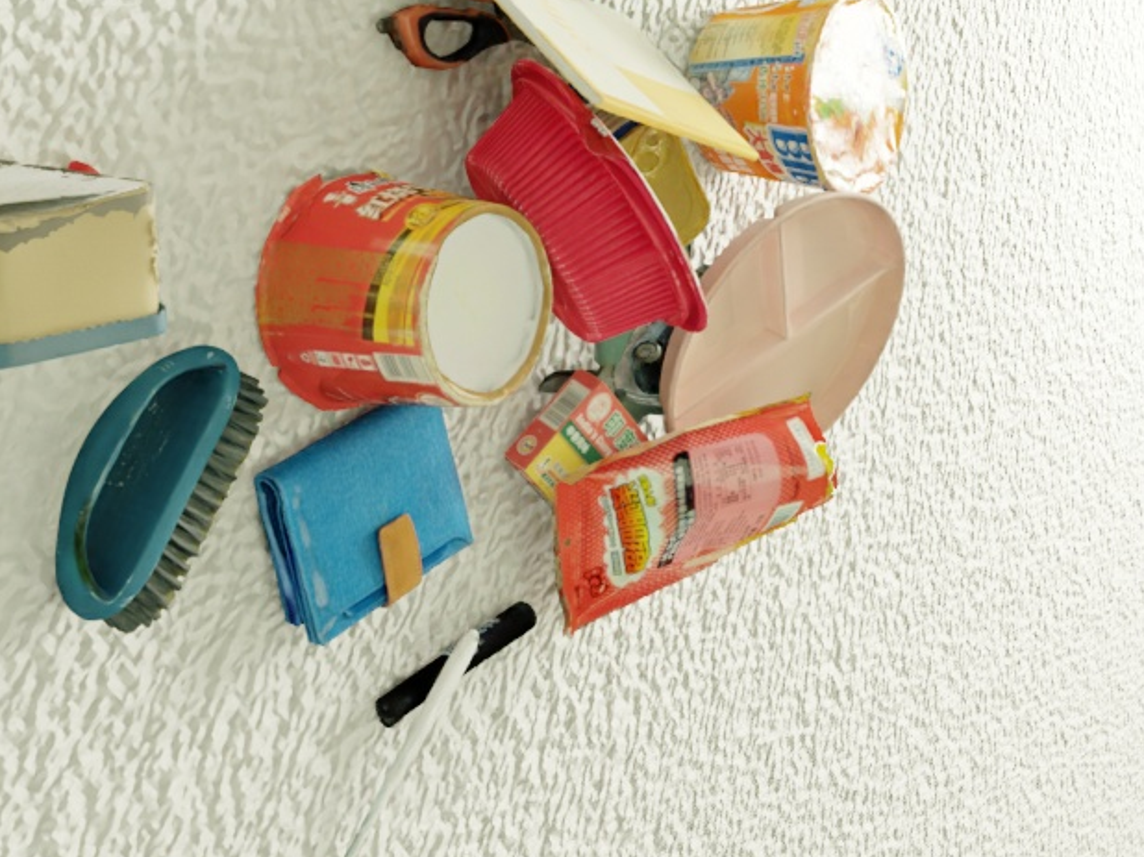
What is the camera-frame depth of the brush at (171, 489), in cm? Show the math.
Opposite edges: (215, 347), (80, 618)
Actual size across the view: about 14.5 cm
Size in the image = sqrt((215 - 80)^2 + (618 - 347)^2) = 303 px
Focal length: about 1700 px
Distance from the camera = focal length * actual size / size in the image = 1700 * 14.5 / 303 = 81.4 cm
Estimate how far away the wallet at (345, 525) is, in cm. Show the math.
Opposite edges: (273, 569), (456, 464)
Actual size across the view: about 11.9 cm
Size in the image = sqrt((456 - 273)^2 + (569 - 464)^2) = 211 px
Distance from the camera = focal length * actual size / size in the image = 1700 * 11.9 / 211 = 95.9 cm
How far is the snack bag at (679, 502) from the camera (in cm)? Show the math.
Opposite edges: (556, 560), (823, 432)
Actual size across the view: about 19.5 cm
Size in the image = sqrt((823 - 556)^2 + (560 - 432)^2) = 296 px
Distance from the camera = focal length * actual size / size in the image = 1700 * 19.5 / 296 = 112.0 cm
